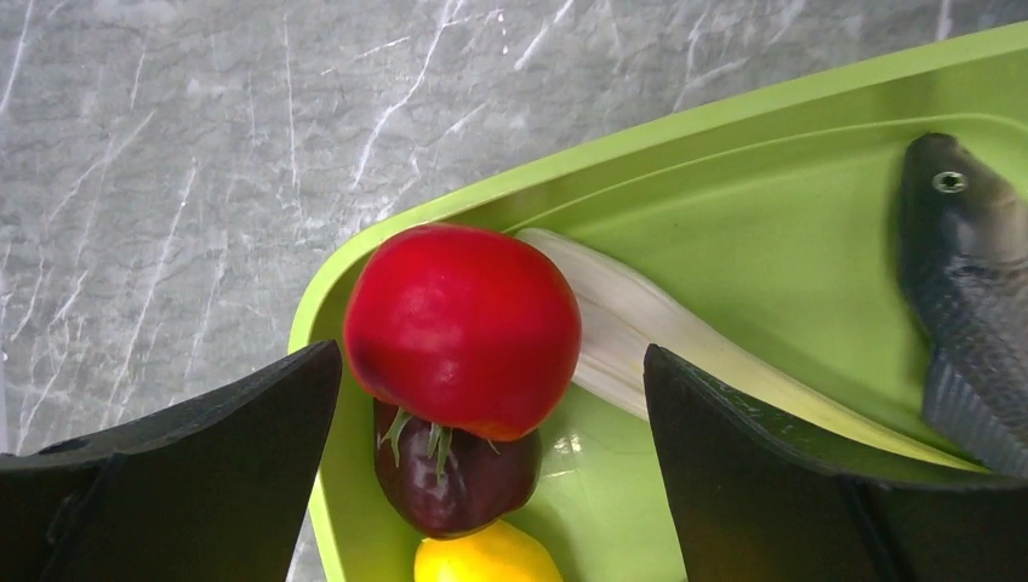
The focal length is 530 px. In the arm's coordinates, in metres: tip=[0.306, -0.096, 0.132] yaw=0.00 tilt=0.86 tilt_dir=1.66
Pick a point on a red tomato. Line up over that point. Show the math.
Red tomato: at (462, 326)
Where the gripper would land: (491, 355)
Error right in the image: about -0.008 m
Error up in the image: about 0.008 m
Image right, in the arm's axes = (cos(yaw), sin(yaw)) = (cos(0.00), sin(0.00)) = (1.000, 0.000)
Image up, in the arm's axes = (-sin(yaw), cos(yaw)) = (0.000, 1.000)
Move = error right * image right + error up * image up = -0.008 * (1.000, 0.000) + 0.008 * (0.000, 1.000) = (-0.008, 0.008) m
Target = tip + move = (0.306, -0.096) + (-0.008, 0.008) = (0.298, -0.088) m
Length of the move = sqrt((-0.008)^2 + 0.008^2) = 0.011 m
Lined up already (within 0.02 m)? 0.011 < 0.02, so yes
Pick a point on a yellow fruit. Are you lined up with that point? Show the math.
Yellow fruit: at (497, 554)
Where the gripper would land: (491, 355)
Error right in the image: about -0.008 m
Error up in the image: about -0.102 m
Image right, in the arm's axes = (cos(yaw), sin(yaw)) = (cos(0.00), sin(0.00)) = (1.000, 0.000)
Image up, in the arm's axes = (-sin(yaw), cos(yaw)) = (0.000, 1.000)
Move = error right * image right + error up * image up = -0.008 * (1.000, 0.000) + (-0.102) * (0.000, 1.000) = (-0.008, -0.102) m
Target = tip + move = (0.306, -0.096) + (-0.008, -0.102) = (0.298, -0.198) m
Length of the move = sqrt((-0.008)^2 + (-0.102)^2) = 0.102 m
Lined up (within 0.02 m)? 0.102 >= 0.02, so no
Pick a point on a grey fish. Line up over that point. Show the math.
Grey fish: at (961, 241)
Where the gripper would land: (491, 355)
Error right in the image: about 0.174 m
Error up in the image: about 0.038 m
Image right, in the arm's axes = (cos(yaw), sin(yaw)) = (cos(0.00), sin(0.00)) = (1.000, 0.000)
Image up, in the arm's axes = (-sin(yaw), cos(yaw)) = (0.000, 1.000)
Move = error right * image right + error up * image up = 0.174 * (1.000, 0.000) + 0.038 * (0.000, 1.000) = (0.174, 0.038) m
Target = tip + move = (0.306, -0.096) + (0.174, 0.038) = (0.480, -0.058) m
Length of the move = sqrt(0.174^2 + 0.038^2) = 0.178 m
Lined up already (within 0.02 m)? 0.178 >= 0.02, so no
